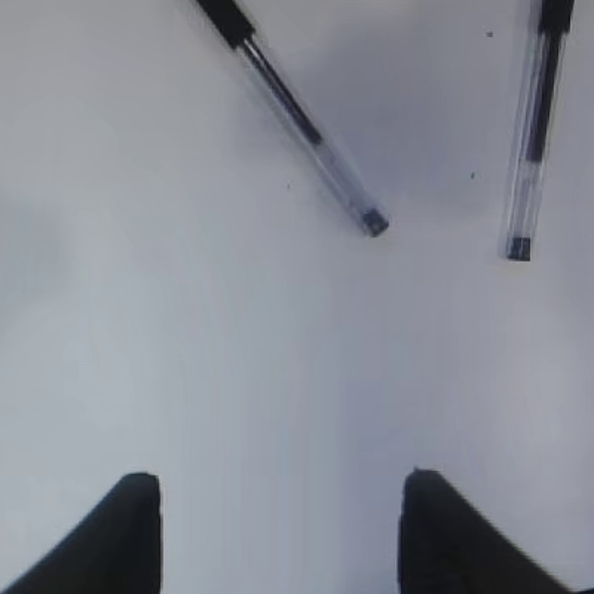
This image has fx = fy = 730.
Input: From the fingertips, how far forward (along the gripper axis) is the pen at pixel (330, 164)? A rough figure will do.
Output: Measured along the approach axis, the fingertips are short of the pen at pixel (330, 164) by 0.17 metres.
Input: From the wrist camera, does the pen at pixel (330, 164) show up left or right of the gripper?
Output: Relative to the end effector, the pen at pixel (330, 164) falls on the right.
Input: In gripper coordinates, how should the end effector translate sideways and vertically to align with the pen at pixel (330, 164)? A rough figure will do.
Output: The alignment correction needed for the pen at pixel (330, 164) in the gripper frame is 0.02 metres to the right and 0.03 metres up.
